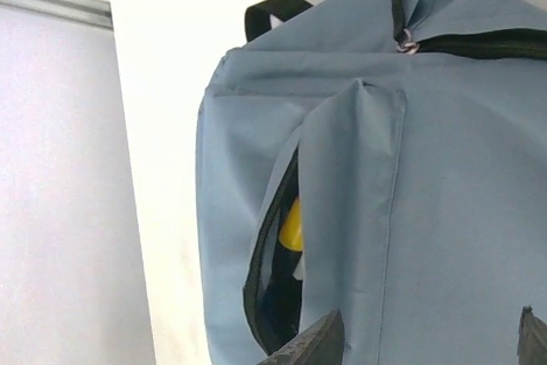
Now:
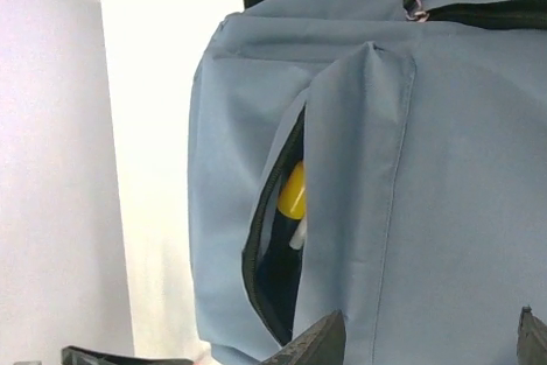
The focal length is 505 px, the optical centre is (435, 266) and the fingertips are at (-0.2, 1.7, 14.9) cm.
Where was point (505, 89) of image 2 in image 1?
[493, 121]
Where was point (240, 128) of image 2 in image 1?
[240, 165]
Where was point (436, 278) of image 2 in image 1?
[435, 308]
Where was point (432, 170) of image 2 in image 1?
[425, 202]
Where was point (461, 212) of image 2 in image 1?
[455, 244]
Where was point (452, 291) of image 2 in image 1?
[451, 322]
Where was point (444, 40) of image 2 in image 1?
[434, 72]
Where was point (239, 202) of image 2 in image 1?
[241, 236]
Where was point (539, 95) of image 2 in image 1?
[526, 126]
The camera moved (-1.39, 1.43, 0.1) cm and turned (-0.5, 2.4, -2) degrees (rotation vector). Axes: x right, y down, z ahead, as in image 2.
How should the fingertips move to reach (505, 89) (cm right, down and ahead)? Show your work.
Match in image 1: (493, 121)
Lens distortion: small
With the camera's turn undone = (493, 121) rotated by (0.5, -2.4, 2) degrees = (477, 119)
Shift in y = 119 - 89 = 30 px
Pixels from centre = 119 - 266 = -147 px
Depth = (focal length * move down - pixels from centre * move ahead) / shift = (505 * 1.43 - (-147) * 0.1) / 30 = (722.15 - (-14.7)) / 30 = 736.85 / 30 = 24.6 cm
Right of the camera = (x - centre x) * depth / focal length = (505 - 435) * 24.6 / 505 = 3.4 cm
Down from the camera = (y - centre y) * depth / focal length = (89 - 266) * 24.6 / 505 = -8.6 cm
From the fingertips = (right, down, depth) - fingertips = (3.4, -8.6, 24.6) - (-0.2, 1.7, 14.9) = (3.6, -10.3, 9.7) cm
If I closed now, would that point be between the fingertips? no
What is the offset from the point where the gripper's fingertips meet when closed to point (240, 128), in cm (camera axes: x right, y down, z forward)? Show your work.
Match in image 1: (240, 165)
Lens distortion: small
With the camera's turn undone = (240, 165) rotated by (0.5, -2.4, 2) degrees = (219, 151)
Shift in y = 151 - 128 = 23 px
Pixels from centre = 151 - 266 = -115 px
Depth = (focal length * move down - pixels from centre * move ahead) / shift = (505 * 1.43 - (-115) * 0.1) / 23 = (722.15 - (-11.5)) / 23 = 733.65 / 23 = 31.9 cm
Right of the camera = (x - centre x) * depth / focal length = (240 - 435) * 31.9 / 505 = -12.3 cm
Down from the camera = (y - centre y) * depth / focal length = (128 - 266) * 31.9 / 505 = -8.7 cm
From the fingertips = (right, down, depth) - fingertips = (-12.3, -8.7, 31.9) - (-0.2, 1.7, 14.9) = (-12.1, -10.4, 17.0) cm
If I closed now, would that point be between the fingertips? no
